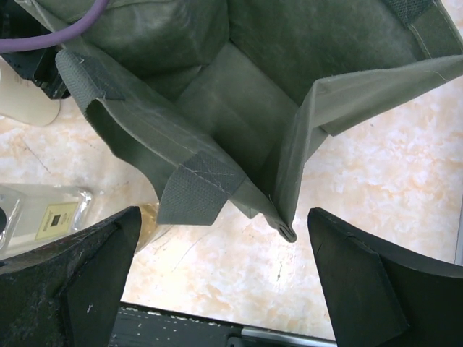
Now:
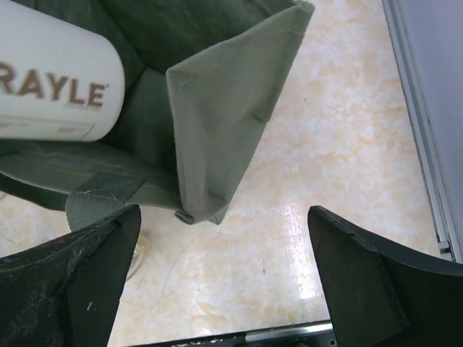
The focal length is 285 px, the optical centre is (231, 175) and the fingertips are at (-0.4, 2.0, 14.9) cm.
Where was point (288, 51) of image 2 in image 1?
[414, 88]
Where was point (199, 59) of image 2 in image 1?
[348, 78]
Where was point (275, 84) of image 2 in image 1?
[371, 109]
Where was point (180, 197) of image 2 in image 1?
[280, 208]
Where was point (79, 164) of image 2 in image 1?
[177, 133]
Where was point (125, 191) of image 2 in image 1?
[229, 183]
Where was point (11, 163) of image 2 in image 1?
[121, 111]
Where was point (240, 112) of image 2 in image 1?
[320, 123]
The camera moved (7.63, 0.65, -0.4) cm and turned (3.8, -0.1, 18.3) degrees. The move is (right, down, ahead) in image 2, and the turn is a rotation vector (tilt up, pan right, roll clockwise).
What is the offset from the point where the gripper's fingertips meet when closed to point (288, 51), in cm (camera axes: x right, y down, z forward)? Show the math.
Same point in image 1: (414, 88)
Lens distortion: small
With the camera's turn undone = (414, 88) rotated by (-3.8, 0.1, -18.3) degrees = (378, 56)
Shift in x = 378 - 288 = 90 px
Pixels from centre = 378 - 231 = 147 px
Depth = (focal length * move right - pixels from centre * move ahead) / shift = (285 * 7.63 - 147 * (-0.4)) / 90 = (2174.55 - (-58.8)) / 90 = 2233.35 / 90 = 24.8 cm
Right of the camera = (x - centre x) * depth / focal length = (288 - 231) * 24.8 / 285 = 5.0 cm
Down from the camera = (y - centre y) * depth / focal length = (51 - 175) * 24.8 / 285 = -10.8 cm
Offset = (right, down, depth) - fingertips = (5.0, -10.8, 24.8) - (-0.4, 2.0, 14.9) = (5.4, -12.8, 9.9) cm
If I closed now, would that point be between the fingertips? no
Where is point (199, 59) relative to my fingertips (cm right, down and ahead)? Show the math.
Same point in image 1: (348, 78)
Lens distortion: small
With the camera's turn undone = (348, 78) rotated by (-3.8, 0.1, -18.3) degrees = (313, 67)
Shift in x = 313 - 199 = 114 px
Pixels from centre = 313 - 231 = 82 px
Depth = (focal length * move right - pixels from centre * move ahead) / shift = (285 * 7.63 - 82 * (-0.4)) / 114 = (2174.55 - (-32.8)) / 114 = 2207.35 / 114 = 19.4 cm
Right of the camera = (x - centre x) * depth / focal length = (199 - 231) * 19.4 / 285 = -2.2 cm
Down from the camera = (y - centre y) * depth / focal length = (59 - 175) * 19.4 / 285 = -7.9 cm
Offset = (right, down, depth) - fingertips = (-2.2, -7.9, 19.4) - (-0.4, 2.0, 14.9) = (-1.8, -9.9, 4.5) cm
If I closed now, would that point be between the fingertips? no
